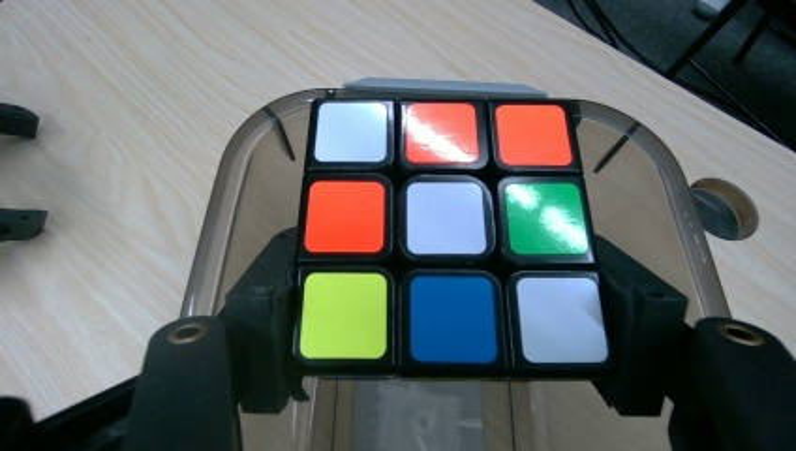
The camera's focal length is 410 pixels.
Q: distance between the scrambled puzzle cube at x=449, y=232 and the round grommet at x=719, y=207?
approx. 12.9 inches

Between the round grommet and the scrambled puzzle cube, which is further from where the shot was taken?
the round grommet

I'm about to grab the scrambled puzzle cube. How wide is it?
approx. 2.3 inches

